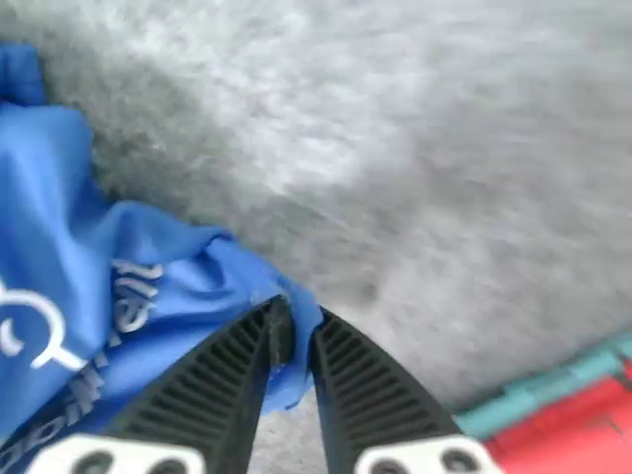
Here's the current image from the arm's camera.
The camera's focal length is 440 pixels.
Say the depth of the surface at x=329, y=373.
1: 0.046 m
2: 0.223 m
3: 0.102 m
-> 3: 0.102 m
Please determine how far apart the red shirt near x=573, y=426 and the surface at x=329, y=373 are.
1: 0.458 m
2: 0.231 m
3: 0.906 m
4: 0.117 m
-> 4: 0.117 m
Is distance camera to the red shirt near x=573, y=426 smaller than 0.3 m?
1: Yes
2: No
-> 1: Yes
